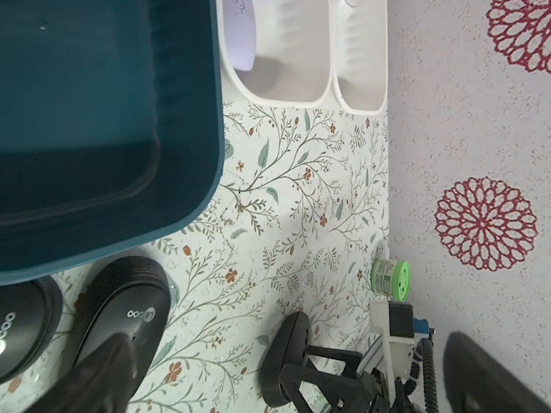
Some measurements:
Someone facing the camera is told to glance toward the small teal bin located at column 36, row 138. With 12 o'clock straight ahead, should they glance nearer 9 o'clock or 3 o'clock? 3 o'clock
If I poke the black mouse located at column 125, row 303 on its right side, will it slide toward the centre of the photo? no
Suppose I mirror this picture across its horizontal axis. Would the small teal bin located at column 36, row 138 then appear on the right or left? left
